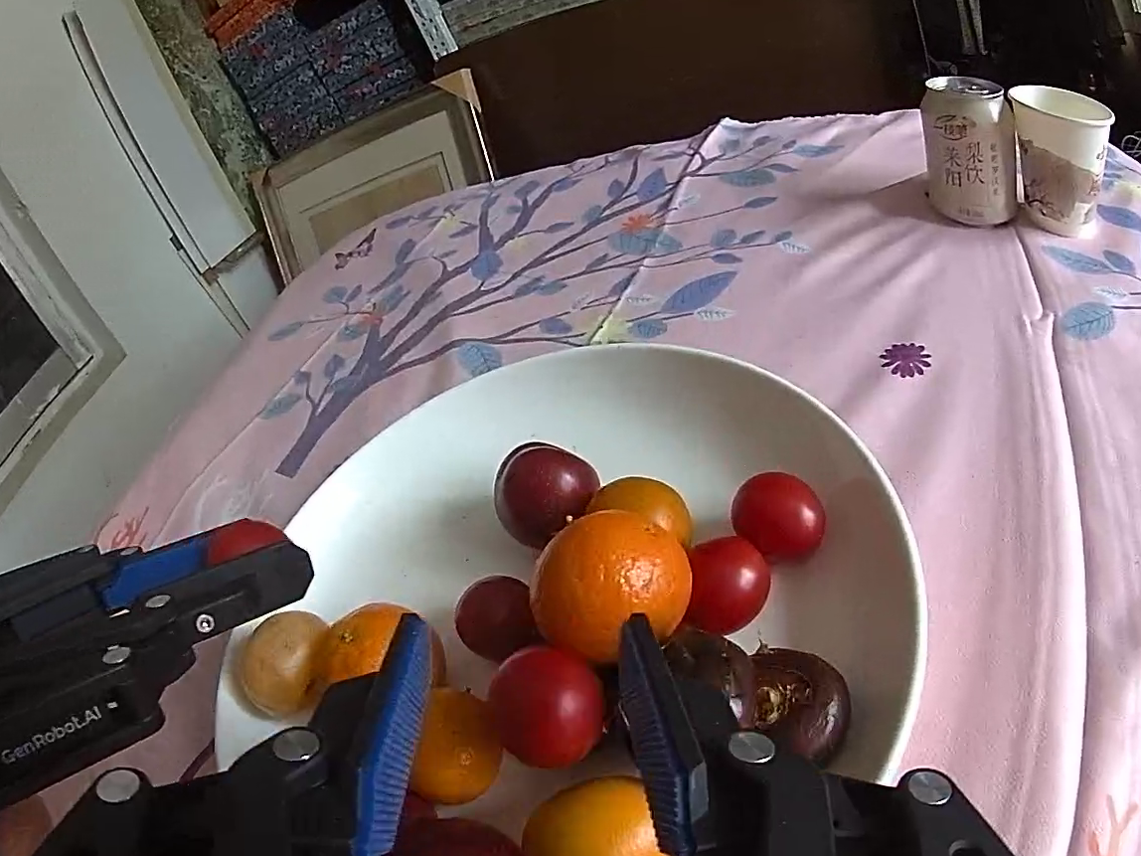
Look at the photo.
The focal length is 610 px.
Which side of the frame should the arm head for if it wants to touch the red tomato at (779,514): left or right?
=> Right.
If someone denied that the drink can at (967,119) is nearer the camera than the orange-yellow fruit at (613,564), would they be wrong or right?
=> Right.
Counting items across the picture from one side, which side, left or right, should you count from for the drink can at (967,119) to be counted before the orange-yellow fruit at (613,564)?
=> Right.
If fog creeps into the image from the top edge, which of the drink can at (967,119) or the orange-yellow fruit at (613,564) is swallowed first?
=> The drink can.
